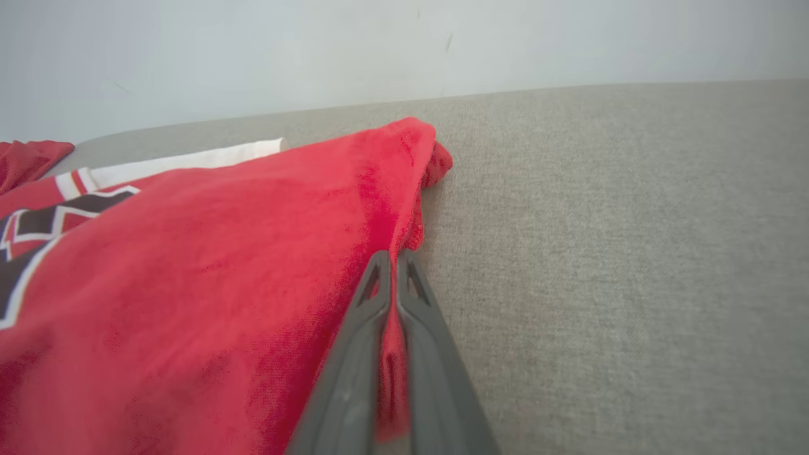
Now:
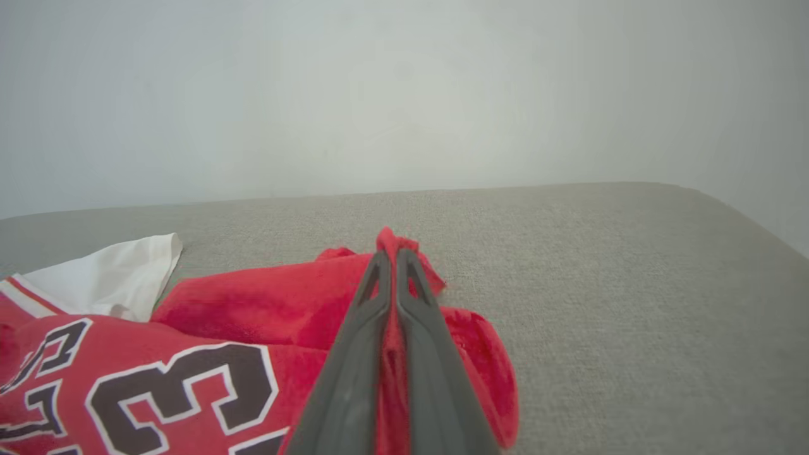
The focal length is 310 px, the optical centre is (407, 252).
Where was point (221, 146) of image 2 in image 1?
[310, 40]
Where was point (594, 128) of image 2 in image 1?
out of view
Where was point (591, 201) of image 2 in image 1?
out of view
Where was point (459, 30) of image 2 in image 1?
out of view
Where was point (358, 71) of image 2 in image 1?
out of view
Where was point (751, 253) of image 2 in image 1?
out of view
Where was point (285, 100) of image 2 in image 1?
out of view
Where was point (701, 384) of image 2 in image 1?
out of view
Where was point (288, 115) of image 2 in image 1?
out of view
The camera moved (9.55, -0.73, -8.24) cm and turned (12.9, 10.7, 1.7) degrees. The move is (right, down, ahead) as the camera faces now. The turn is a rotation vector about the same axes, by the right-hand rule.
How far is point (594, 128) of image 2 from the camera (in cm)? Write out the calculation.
Same point in image 1: out of view, so can't triangulate
Estimated depth ~ 44.9 cm
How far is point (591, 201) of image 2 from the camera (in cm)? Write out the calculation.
Same point in image 1: out of view, so can't triangulate
Estimated depth ~ 32.4 cm
